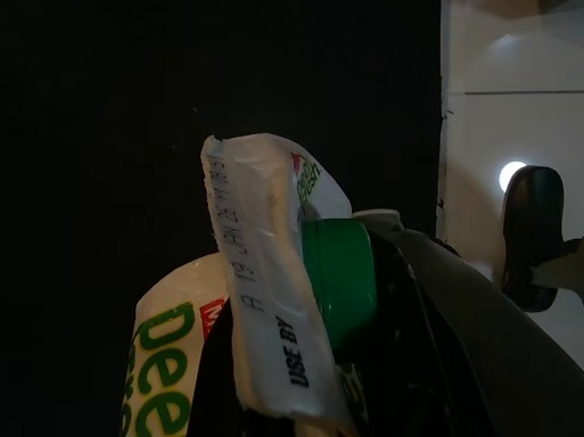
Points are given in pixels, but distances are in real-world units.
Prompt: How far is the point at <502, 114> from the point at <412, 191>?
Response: It's about 15.8 cm.

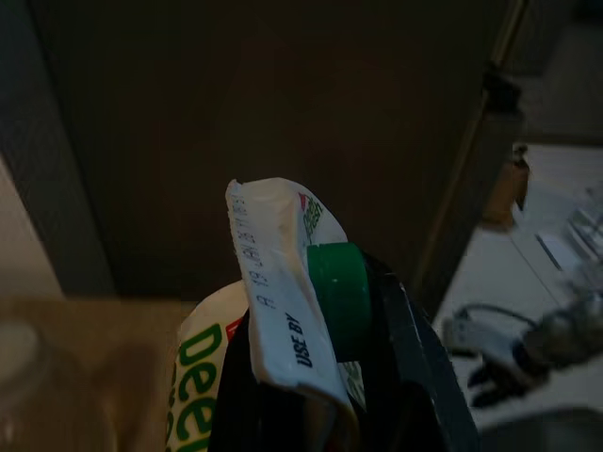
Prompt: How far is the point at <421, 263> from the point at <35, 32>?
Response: It's about 59.2 cm.

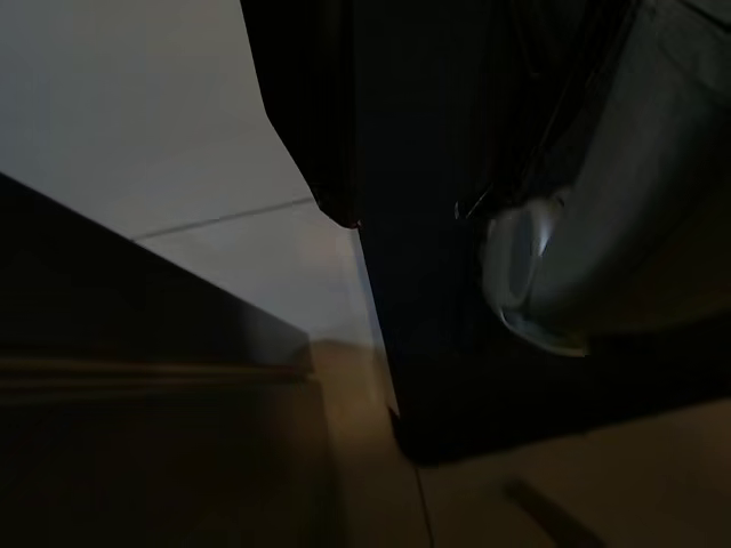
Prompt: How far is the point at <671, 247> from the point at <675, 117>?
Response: It's about 4.9 cm.

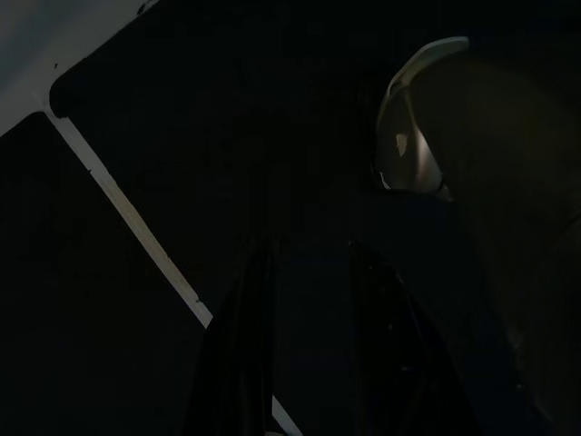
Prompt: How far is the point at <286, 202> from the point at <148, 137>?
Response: It's about 24.0 cm.

